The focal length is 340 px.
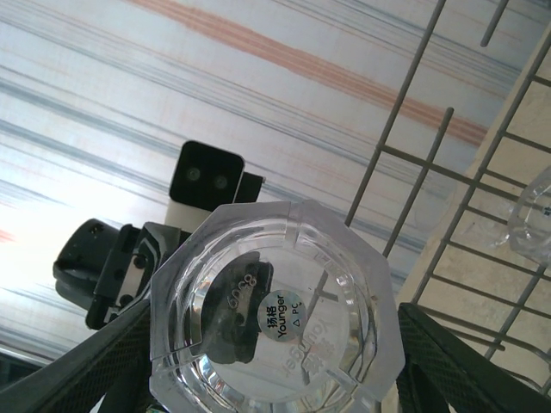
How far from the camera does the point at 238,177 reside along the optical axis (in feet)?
0.73

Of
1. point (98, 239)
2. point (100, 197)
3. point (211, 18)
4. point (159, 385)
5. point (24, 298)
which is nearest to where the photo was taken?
point (159, 385)

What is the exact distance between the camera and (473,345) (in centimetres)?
40.1

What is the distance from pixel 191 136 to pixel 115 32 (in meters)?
0.21

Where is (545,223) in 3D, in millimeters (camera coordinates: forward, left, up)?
(212, -171, -12)

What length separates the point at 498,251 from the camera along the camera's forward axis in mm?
419

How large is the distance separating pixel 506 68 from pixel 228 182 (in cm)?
57.7

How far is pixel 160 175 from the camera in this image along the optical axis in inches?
25.20

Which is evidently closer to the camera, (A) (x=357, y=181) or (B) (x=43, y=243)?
(A) (x=357, y=181)

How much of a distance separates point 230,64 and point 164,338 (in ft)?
1.87

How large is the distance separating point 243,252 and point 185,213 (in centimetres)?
13.1

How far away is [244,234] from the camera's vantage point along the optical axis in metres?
0.10

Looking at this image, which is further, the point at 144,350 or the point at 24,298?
the point at 24,298

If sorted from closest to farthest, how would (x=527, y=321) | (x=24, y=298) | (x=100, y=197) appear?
(x=527, y=321) → (x=100, y=197) → (x=24, y=298)

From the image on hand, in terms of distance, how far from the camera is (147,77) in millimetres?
595

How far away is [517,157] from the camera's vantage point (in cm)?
44.7

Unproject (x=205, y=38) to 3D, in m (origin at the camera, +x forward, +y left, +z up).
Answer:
(0.574, 0.116, 0.283)

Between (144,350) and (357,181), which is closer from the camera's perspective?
(144,350)

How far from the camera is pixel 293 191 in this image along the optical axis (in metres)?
0.64

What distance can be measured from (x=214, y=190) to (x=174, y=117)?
1.451 ft

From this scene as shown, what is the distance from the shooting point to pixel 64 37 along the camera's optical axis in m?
0.58

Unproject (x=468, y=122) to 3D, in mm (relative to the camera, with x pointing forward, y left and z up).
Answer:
(588, -341, 143)

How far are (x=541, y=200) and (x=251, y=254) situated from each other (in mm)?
221
